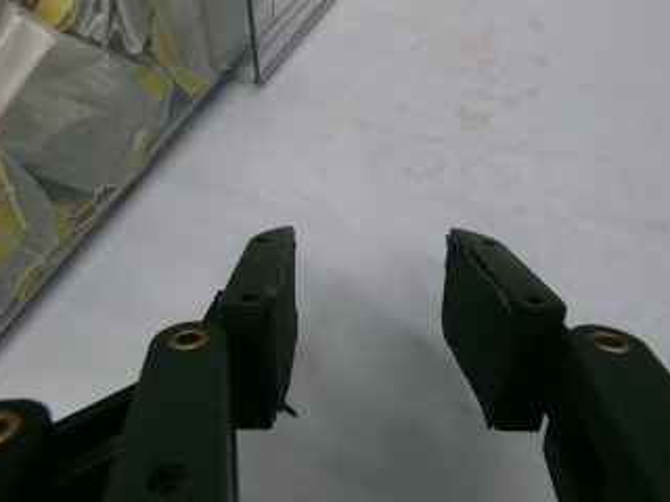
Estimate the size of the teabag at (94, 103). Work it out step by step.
True span ≈ 3.7 cm
Edges: (44, 178), (124, 60)
Span in the image = √((124 − 44)² + (178 − 60)²) = 143 px
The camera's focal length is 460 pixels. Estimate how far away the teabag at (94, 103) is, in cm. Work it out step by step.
Distance = focal length × true span / span in the image = 460 × 3.7 / 143 = 11.9 cm
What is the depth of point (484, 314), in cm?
7.8
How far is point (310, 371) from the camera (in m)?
0.11
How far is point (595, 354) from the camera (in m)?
0.06
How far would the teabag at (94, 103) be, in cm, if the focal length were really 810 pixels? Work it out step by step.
Distance = focal length × true span / span in the image = 810 × 3.7 / 143 = 21.0 cm
